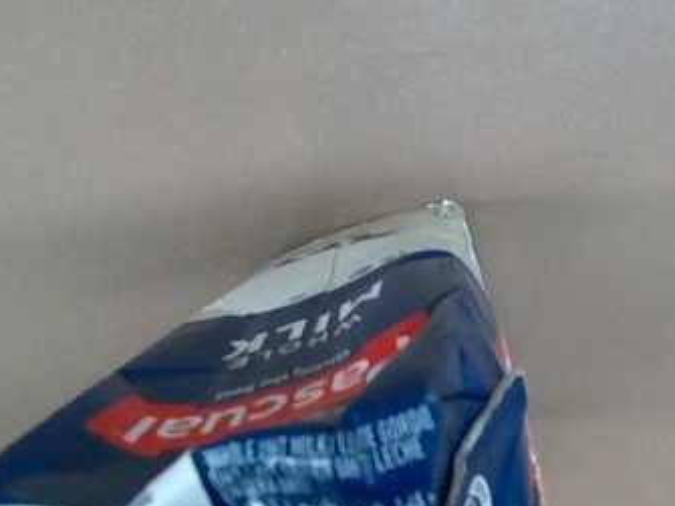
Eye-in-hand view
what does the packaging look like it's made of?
It looks like coated paperboard, like a typical drinks carton.
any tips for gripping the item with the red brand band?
Grip gently, avoid crushing it.
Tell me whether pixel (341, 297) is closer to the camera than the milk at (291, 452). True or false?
false
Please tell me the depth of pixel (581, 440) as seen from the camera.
Roughly 0.287 m from the viewpoint.
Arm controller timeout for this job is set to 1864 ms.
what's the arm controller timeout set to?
The arm controller timeout is 1864 ms.
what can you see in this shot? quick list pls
A crumpled blue, white and red Pascual whole milk carton against a plain greyish surface.
